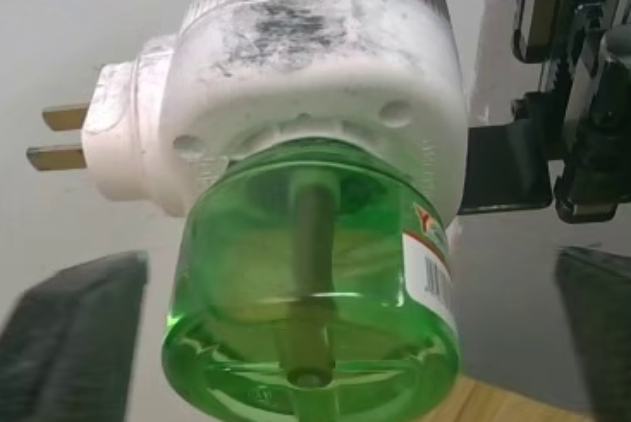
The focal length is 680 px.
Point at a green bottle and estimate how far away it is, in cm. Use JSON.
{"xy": [312, 326], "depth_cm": 8.8}
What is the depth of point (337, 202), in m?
0.09
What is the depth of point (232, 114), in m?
0.10
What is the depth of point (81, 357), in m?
0.07
